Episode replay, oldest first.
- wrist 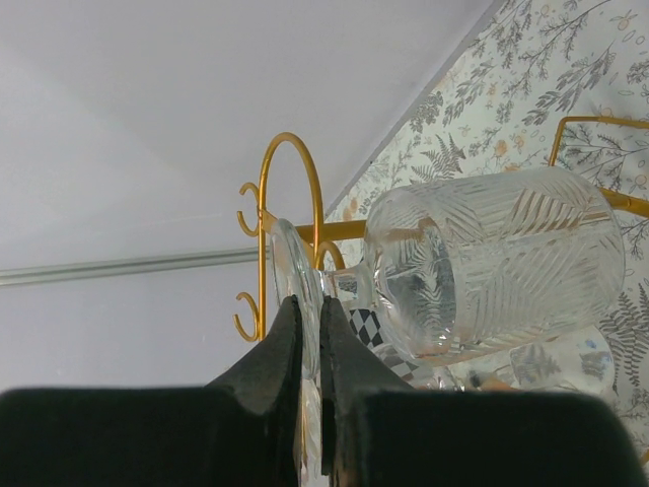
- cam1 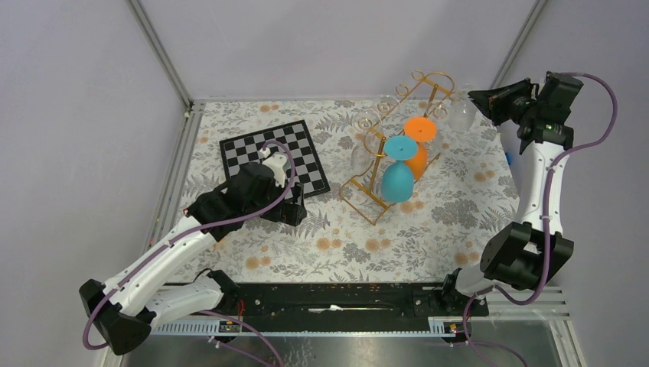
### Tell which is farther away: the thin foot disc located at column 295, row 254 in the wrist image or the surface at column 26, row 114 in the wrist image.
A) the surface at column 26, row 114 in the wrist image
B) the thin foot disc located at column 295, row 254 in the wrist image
A)

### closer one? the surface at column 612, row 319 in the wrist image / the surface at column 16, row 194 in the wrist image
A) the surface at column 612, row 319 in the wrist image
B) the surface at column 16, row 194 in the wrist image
A)

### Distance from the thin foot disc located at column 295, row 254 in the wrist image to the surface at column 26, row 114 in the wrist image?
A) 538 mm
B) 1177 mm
A)

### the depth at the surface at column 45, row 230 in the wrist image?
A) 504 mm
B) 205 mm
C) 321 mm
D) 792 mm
D)

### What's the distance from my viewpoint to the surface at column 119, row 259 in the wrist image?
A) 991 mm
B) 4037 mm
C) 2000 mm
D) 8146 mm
A)

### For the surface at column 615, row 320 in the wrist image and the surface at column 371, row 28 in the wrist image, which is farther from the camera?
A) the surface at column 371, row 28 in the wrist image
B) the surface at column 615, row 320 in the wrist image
A)

